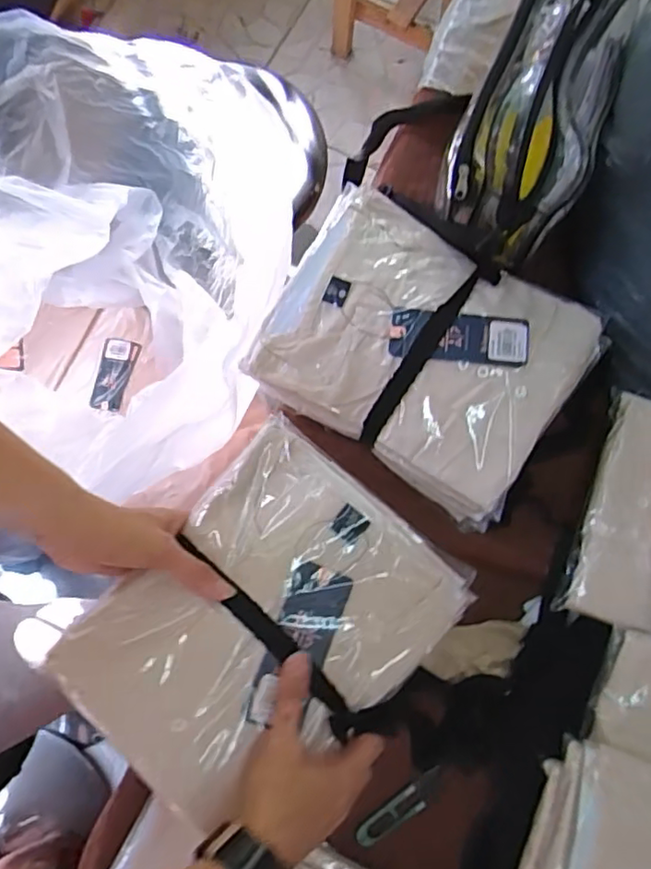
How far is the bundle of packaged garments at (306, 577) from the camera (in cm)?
45.7
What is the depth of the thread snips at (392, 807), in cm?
55.7
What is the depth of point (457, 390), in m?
0.53
